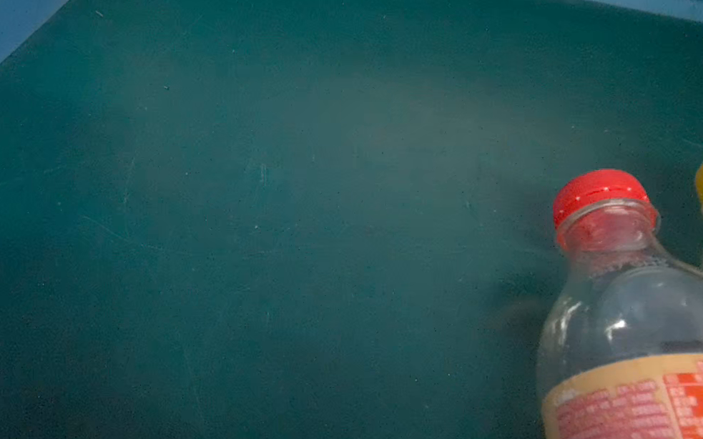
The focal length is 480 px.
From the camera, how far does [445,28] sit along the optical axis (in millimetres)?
328

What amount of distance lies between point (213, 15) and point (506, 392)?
0.843ft

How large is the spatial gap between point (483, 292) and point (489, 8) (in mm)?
216

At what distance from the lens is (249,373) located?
0.546 feet

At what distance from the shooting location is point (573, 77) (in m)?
0.315

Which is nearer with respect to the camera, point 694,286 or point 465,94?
point 694,286

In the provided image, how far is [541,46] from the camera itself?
0.331 metres

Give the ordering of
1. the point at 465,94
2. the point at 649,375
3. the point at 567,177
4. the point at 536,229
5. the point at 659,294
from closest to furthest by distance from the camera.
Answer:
the point at 649,375 < the point at 659,294 < the point at 536,229 < the point at 567,177 < the point at 465,94

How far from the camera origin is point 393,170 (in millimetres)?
243

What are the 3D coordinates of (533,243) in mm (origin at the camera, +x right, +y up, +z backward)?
(77, -11, -230)

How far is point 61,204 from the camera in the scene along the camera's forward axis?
0.637ft

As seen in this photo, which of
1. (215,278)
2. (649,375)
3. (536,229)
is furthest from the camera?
(536,229)

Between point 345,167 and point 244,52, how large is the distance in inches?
3.98

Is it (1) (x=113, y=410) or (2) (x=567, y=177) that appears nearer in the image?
(1) (x=113, y=410)

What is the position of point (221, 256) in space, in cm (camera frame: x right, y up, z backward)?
(-5.6, -1.5, -19.4)

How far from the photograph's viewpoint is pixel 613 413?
134mm

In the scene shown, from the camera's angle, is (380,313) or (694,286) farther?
(380,313)

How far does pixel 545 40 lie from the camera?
33.6cm

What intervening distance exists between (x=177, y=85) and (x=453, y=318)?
18.1 centimetres

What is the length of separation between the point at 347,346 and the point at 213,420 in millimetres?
55

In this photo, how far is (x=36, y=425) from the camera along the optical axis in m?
0.140

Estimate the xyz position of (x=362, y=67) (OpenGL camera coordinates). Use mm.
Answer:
(4, 81, -290)

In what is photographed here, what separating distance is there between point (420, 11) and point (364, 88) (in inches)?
3.61
